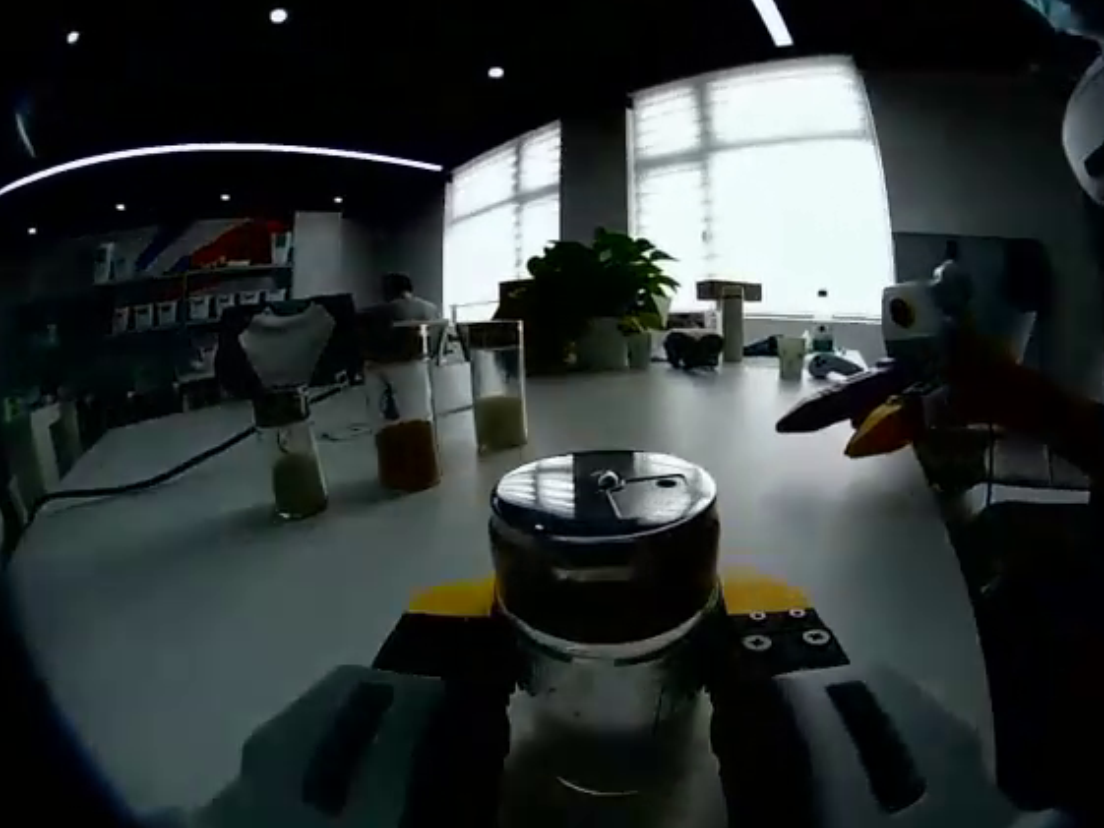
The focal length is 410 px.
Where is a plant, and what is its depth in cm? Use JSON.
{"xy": [613, 278], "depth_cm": 97.6}
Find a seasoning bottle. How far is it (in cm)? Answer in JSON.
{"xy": [494, 343], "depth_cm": 37.1}
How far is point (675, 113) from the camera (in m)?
2.408
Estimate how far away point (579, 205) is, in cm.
289.7
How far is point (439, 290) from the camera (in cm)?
406.8
